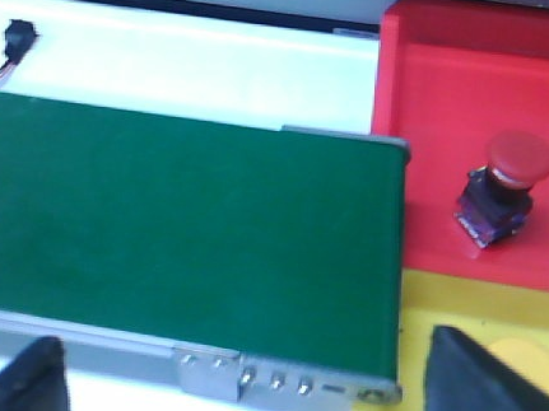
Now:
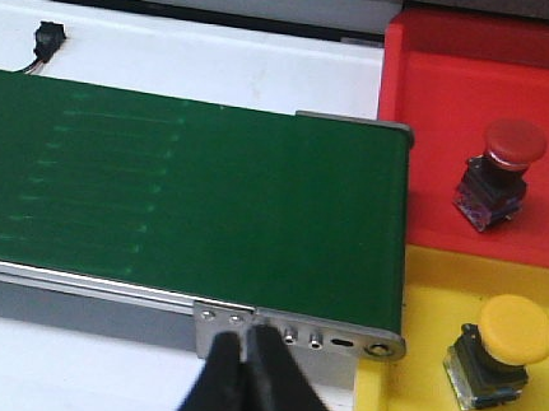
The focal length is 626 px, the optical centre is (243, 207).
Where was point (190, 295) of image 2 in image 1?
[169, 338]
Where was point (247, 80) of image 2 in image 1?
[233, 80]
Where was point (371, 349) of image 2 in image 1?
[365, 394]
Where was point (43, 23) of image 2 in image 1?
[13, 21]
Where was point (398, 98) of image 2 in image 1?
[393, 99]
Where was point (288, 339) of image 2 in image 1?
[276, 384]
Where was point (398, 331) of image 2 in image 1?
[394, 375]
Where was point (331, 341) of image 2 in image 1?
[322, 387]
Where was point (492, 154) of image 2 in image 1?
[495, 171]
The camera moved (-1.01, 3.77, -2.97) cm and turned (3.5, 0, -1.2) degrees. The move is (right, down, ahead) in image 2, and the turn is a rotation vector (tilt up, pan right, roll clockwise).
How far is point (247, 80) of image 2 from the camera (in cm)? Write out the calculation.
Match in image 1: (233, 80)
Lens distortion: small
With the camera's turn undone = (233, 80) rotated by (-3.5, 0, 1.2) degrees = (235, 119)
Shift in y = 119 - 80 = 39 px
Pixels from centre = 119 - 207 = -88 px
Depth = (focal length * move down - pixels from centre * move ahead) / shift = (626 * 3.77 - (-88) * (-2.97)) / 39 = (2360.02 - 261.36) / 39 = 2098.66 / 39 = 53.8 cm
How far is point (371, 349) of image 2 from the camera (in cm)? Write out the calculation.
Match in image 1: (365, 394)
Lens distortion: small
With the camera's turn undone = (365, 394) rotated by (-3.5, 0, 1.2) degrees = (363, 439)
Shift in y = 439 - 349 = 90 px
Pixels from centre = 439 - 207 = 232 px
Depth = (focal length * move down - pixels from centre * move ahead) / shift = (626 * 3.77 - 232 * (-2.97)) / 90 = (2360.02 - (-689.04)) / 90 = 3049.06 / 90 = 33.9 cm
